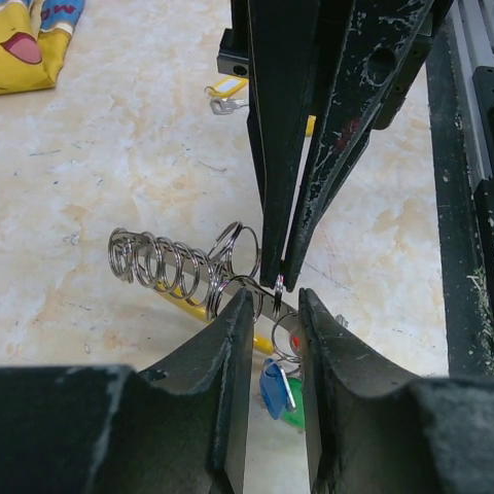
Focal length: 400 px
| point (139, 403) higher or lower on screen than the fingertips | Lower. |
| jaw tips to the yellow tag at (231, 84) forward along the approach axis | 30.5 cm. |
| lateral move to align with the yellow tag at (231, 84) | 4.7 cm to the left. |
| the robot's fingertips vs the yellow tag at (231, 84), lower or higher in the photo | Lower. |
